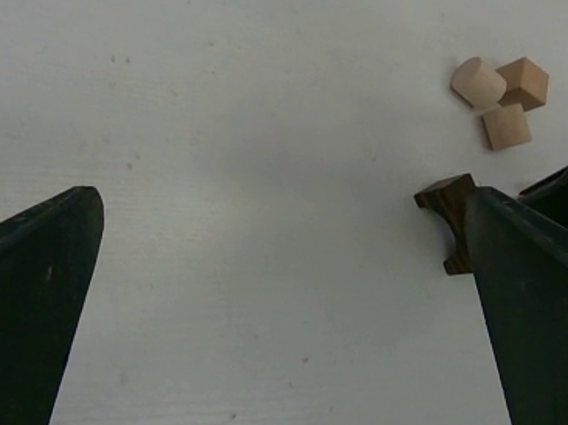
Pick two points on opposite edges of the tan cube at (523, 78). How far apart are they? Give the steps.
True span ≈ 4.2 cm
Edges: (521, 58), (526, 110)
Apparent span = √((526 − 521)² + (110 − 58)²) = 52 px
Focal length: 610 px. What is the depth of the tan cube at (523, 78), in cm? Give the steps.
Depth = focal length × true span / apparent span = 610 × 4.2 / 52 = 49.3 cm
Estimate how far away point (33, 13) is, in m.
0.308
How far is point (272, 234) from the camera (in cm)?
34.6
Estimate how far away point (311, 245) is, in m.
0.358
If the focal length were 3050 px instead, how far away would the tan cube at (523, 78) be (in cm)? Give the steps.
Depth = focal length × true span / apparent span = 3050 × 4.2 / 52 = 246.3 cm
